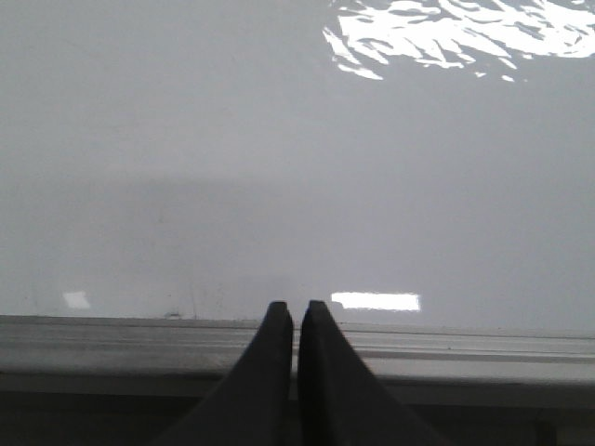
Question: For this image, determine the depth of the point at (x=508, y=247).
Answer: Relative to the camera, the point at (x=508, y=247) sits at a depth of 0.173 meters.

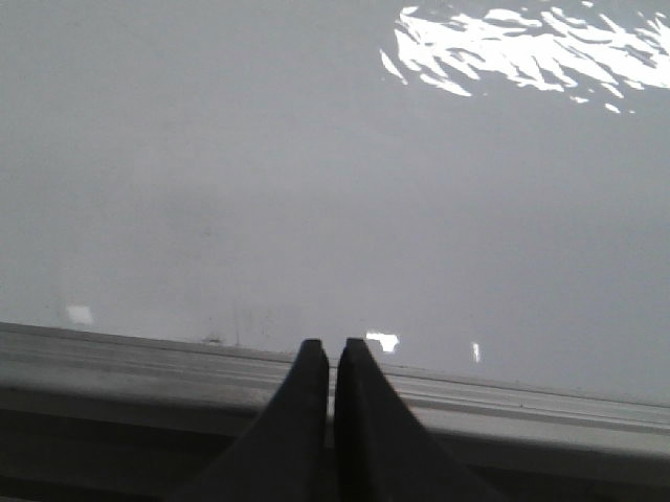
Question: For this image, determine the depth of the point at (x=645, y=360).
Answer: Relative to the camera, the point at (x=645, y=360) sits at a depth of 0.170 meters.

